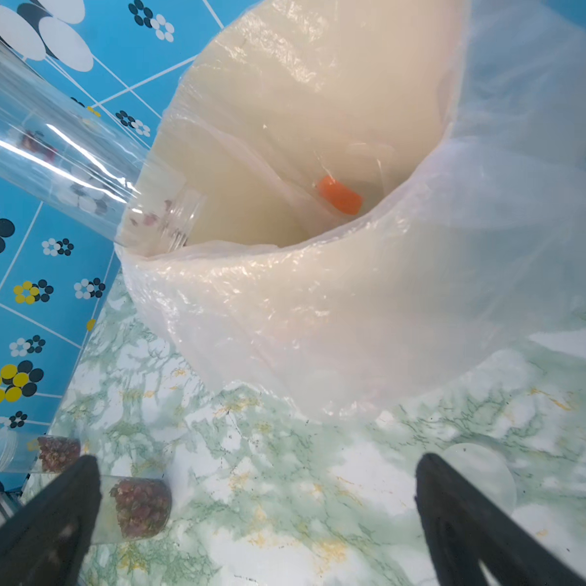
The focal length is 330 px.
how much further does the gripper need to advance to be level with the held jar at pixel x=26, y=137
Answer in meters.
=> Estimated 0.141m.
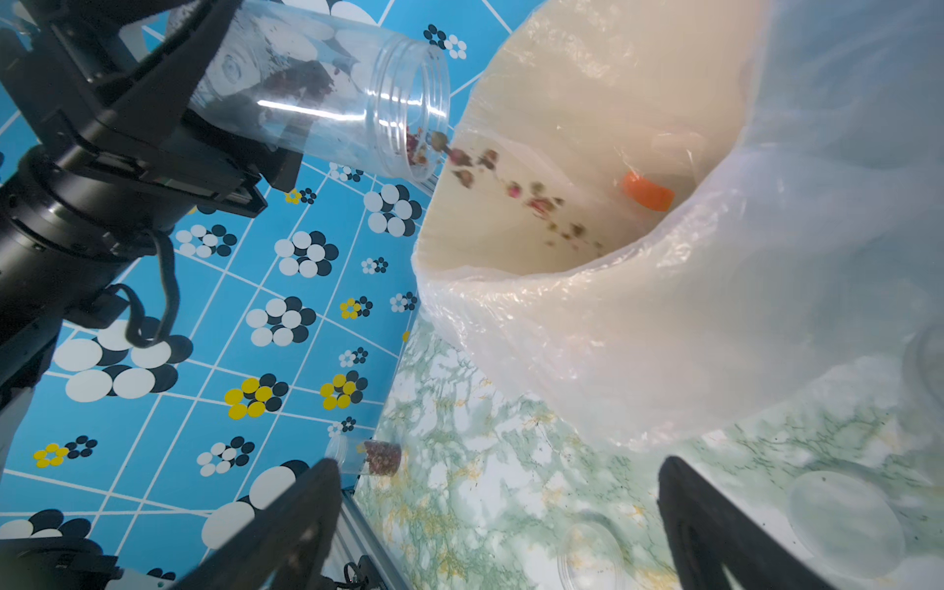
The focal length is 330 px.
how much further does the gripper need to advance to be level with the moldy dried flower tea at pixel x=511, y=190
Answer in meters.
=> Estimated 0.222m.
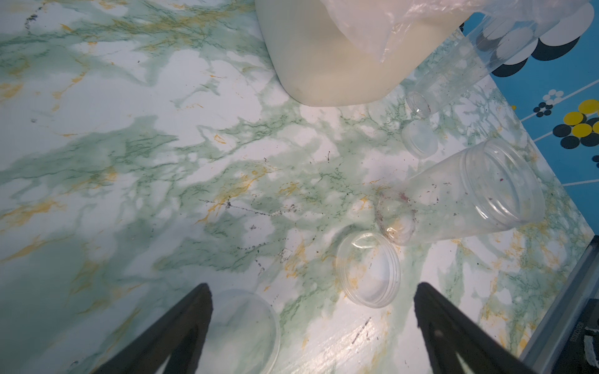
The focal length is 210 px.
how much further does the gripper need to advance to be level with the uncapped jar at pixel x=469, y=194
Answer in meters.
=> Estimated 0.071m.
